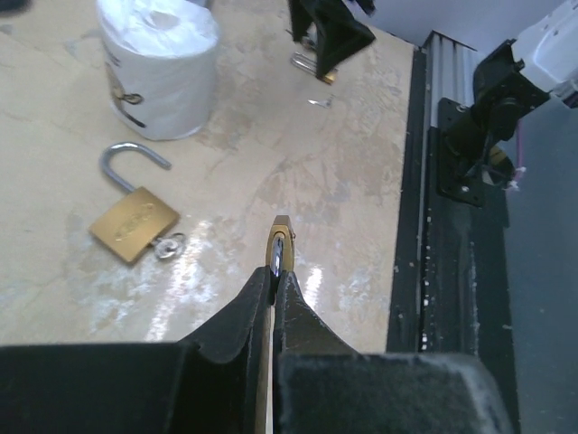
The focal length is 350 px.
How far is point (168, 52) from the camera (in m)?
0.31
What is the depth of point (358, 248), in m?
0.41
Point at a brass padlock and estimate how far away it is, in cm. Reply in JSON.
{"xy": [131, 226], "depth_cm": 32.9}
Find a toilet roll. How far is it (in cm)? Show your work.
Pixel: (161, 42)
Edges: (106, 70), (215, 70)
Span in the image = 215 − 106 = 109 px
Real span ≈ 10.4 cm
Distance from the camera = focal length × real span / span in the image = 350 × 10.4 / 109 = 33.4 cm
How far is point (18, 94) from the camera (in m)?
0.38
